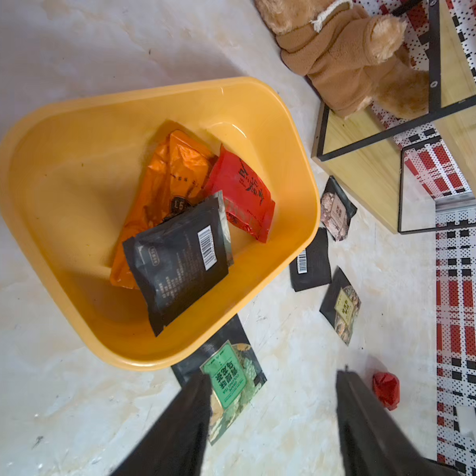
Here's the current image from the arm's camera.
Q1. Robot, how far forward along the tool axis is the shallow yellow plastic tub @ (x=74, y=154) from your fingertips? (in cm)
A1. It's 13.9 cm.

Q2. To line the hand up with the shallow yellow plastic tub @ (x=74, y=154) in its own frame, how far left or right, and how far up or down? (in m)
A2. Move 0.146 m left and 0.049 m up.

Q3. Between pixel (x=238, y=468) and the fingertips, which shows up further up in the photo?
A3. The fingertips are further up in the photo.

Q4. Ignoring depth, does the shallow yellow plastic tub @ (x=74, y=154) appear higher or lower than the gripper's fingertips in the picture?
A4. In the picture, the shallow yellow plastic tub @ (x=74, y=154) appears higher than the gripper's fingertips.

